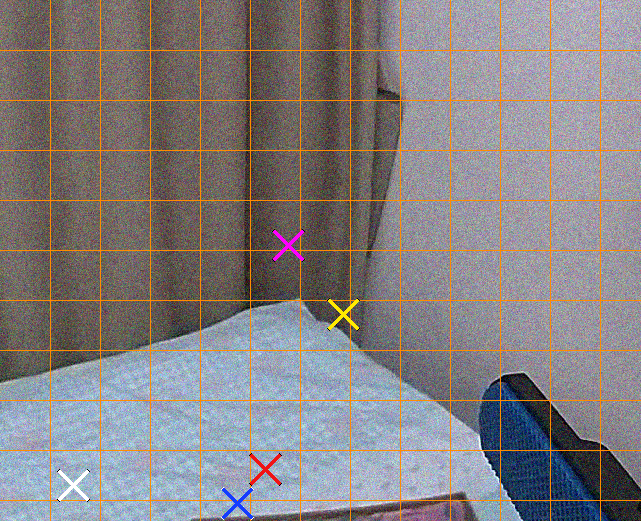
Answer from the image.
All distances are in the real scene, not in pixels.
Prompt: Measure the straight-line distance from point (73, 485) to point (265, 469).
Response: 263 mm

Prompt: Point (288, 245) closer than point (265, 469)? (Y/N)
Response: N

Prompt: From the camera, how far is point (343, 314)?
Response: 1274 mm

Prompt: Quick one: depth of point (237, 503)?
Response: 747 mm

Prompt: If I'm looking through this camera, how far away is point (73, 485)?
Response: 724 mm

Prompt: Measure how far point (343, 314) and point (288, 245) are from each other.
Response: 190 mm

